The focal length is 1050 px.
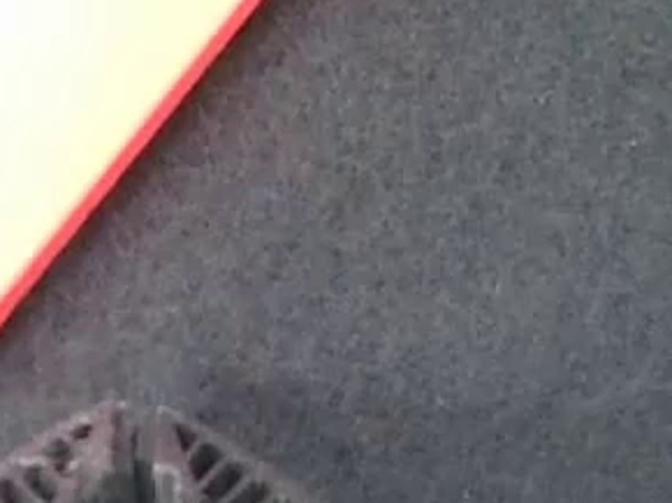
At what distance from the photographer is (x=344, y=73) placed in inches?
5.56

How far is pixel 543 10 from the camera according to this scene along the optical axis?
144 millimetres

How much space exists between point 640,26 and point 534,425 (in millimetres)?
54

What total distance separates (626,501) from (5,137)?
0.092 metres

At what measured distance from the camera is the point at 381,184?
141 mm

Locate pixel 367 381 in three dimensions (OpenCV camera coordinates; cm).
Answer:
(0.4, 1.7, 13.9)

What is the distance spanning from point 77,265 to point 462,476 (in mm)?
57

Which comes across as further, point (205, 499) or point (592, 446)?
point (592, 446)

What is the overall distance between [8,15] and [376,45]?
0.048m

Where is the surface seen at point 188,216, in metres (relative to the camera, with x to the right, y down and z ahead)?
(-0.019, -0.005, 0.138)

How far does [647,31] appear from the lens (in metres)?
0.146

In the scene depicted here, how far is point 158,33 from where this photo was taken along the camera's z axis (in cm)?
13.1

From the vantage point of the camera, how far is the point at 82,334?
0.446 ft

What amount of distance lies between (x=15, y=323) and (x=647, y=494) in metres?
0.085

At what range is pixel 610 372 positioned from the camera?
14.2 centimetres

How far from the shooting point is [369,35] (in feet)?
0.465

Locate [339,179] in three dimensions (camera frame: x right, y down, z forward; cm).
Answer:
(0.0, -0.9, 14.0)

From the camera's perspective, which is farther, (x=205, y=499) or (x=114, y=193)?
(x=114, y=193)

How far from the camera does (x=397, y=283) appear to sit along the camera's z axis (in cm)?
14.0

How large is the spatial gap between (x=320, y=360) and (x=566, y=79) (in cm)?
4.9
